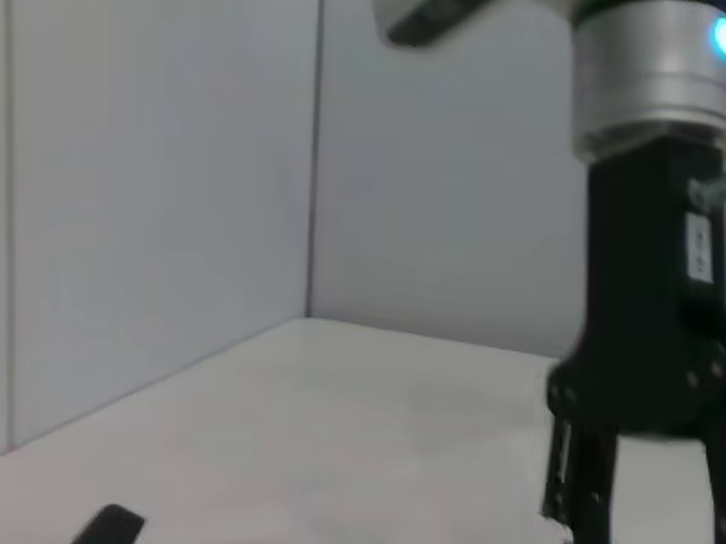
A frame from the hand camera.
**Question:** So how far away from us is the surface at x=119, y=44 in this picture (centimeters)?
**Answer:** Approximately 70 cm.

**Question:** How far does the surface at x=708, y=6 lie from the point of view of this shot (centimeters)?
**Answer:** Roughly 38 cm.

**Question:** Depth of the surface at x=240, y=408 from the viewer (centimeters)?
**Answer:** Looks like 76 cm.

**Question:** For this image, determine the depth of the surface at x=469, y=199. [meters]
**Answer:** It's about 0.97 m away.

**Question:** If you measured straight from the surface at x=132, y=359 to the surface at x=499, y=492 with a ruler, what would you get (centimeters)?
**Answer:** 27 cm or so.

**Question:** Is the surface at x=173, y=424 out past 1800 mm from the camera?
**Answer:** No

